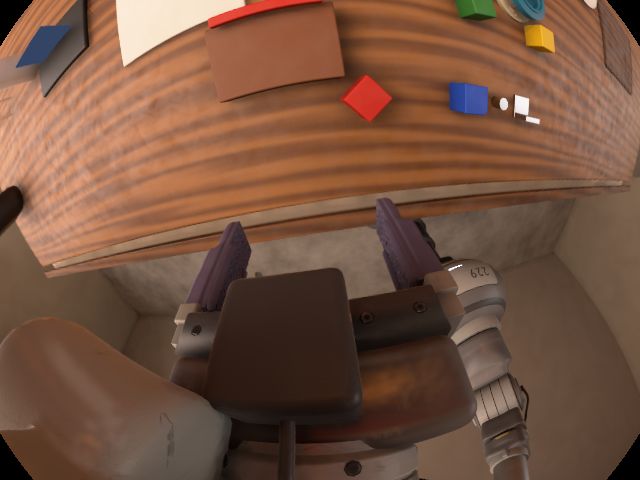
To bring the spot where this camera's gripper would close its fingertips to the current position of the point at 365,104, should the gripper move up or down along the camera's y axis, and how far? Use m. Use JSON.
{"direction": "up", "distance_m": 0.172}

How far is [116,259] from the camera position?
44.6cm

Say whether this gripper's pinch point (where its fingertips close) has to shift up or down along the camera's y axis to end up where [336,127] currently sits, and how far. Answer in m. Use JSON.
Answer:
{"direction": "up", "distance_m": 0.168}

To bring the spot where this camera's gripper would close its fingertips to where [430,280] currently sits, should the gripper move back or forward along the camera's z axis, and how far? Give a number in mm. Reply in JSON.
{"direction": "back", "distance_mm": 75}

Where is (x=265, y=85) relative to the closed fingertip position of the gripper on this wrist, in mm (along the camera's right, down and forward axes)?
(-66, -199, 91)

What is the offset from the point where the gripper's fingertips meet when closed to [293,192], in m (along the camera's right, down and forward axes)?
(-0.040, -0.074, 0.233)

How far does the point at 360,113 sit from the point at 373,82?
49mm

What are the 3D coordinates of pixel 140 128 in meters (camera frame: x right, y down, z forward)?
(-0.329, -0.204, 0.284)

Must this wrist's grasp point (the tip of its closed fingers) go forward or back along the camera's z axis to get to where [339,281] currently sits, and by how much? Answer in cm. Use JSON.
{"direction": "back", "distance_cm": 10.5}

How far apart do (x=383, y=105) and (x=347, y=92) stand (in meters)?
0.054

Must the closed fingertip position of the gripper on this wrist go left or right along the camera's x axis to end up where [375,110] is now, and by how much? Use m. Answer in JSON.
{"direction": "right", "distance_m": 0.083}

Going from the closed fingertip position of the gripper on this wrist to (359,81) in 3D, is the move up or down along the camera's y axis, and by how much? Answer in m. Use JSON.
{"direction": "up", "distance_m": 0.202}

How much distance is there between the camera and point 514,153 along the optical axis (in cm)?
34.0

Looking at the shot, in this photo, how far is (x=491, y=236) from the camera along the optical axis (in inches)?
67.76

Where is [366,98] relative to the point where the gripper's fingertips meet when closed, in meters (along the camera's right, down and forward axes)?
(0.070, -0.179, 0.098)

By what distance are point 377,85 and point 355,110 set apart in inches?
1.91

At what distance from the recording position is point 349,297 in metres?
2.073

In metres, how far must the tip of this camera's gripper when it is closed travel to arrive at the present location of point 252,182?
0.260

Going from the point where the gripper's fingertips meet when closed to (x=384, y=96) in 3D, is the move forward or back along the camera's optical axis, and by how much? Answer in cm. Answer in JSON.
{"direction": "forward", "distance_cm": 9.6}

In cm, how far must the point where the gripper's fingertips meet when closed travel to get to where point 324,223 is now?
26.1
